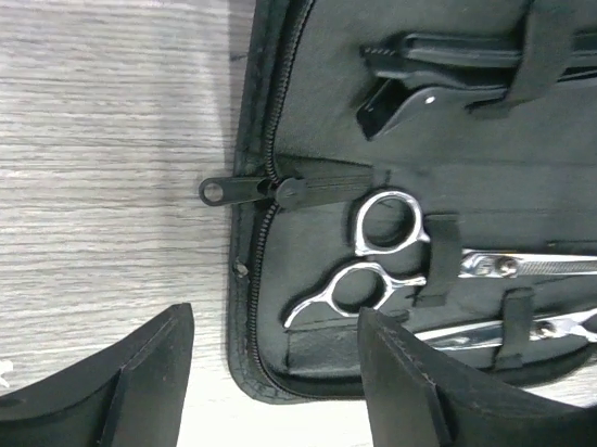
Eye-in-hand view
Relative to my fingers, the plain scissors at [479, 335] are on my right.
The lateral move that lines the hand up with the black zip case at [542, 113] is 102 millimetres right.
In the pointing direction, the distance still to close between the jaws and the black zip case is 75 millimetres.
